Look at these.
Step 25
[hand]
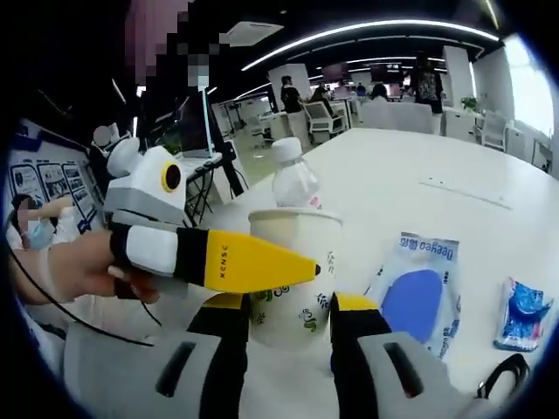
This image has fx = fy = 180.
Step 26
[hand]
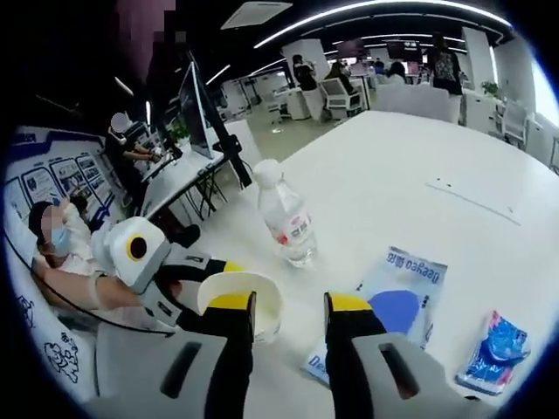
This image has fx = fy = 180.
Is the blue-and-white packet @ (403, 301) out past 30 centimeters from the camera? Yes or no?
no
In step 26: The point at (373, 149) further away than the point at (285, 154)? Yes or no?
no
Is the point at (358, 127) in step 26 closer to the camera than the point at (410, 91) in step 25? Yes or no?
yes
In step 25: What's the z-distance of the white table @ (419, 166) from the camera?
about 42.9 centimeters
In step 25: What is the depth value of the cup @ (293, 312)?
about 8.7 centimeters
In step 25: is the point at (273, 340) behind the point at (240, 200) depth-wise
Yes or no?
no
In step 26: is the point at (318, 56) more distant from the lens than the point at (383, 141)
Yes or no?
yes
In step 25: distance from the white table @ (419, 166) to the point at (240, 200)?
about 53.3 centimeters
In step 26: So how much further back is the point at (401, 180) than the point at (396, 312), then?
about 19.2 centimeters
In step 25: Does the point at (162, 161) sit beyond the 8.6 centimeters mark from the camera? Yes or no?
yes
